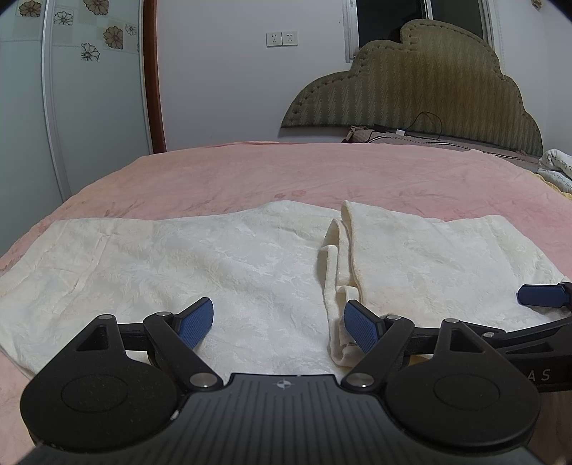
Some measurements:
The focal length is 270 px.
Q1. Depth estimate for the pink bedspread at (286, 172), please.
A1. 18.0 inches

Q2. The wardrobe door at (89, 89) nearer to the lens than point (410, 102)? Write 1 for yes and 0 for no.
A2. 1

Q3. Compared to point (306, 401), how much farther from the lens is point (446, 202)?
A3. 11.2 inches

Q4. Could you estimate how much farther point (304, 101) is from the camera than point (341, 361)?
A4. 48.7 inches

